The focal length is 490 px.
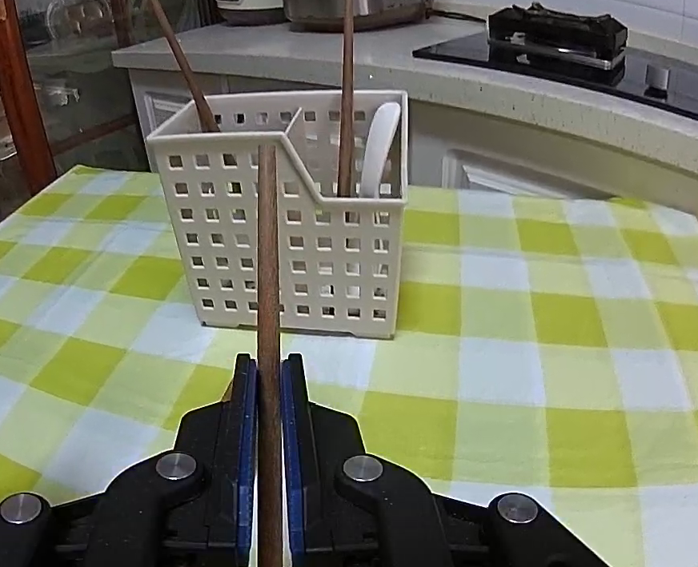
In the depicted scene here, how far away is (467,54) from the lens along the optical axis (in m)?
0.62

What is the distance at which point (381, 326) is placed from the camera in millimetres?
325

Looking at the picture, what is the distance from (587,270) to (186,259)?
323 millimetres

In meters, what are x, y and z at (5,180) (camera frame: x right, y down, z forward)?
(-1.734, -0.514, 2.034)

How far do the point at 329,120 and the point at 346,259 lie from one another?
98 millimetres

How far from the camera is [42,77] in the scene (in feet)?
3.22

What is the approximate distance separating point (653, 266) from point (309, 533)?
1.418ft

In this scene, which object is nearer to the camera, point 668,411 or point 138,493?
point 138,493

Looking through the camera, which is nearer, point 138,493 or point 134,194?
point 138,493

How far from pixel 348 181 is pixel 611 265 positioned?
255 millimetres

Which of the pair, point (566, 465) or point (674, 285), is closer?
point (566, 465)

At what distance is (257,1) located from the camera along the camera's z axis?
996mm

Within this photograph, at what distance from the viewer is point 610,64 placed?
602mm

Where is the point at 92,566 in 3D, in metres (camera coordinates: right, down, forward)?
(-0.033, 0.040, 0.052)

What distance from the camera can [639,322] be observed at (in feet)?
1.10

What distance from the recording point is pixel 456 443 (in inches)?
10.47

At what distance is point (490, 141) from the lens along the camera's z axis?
591 millimetres
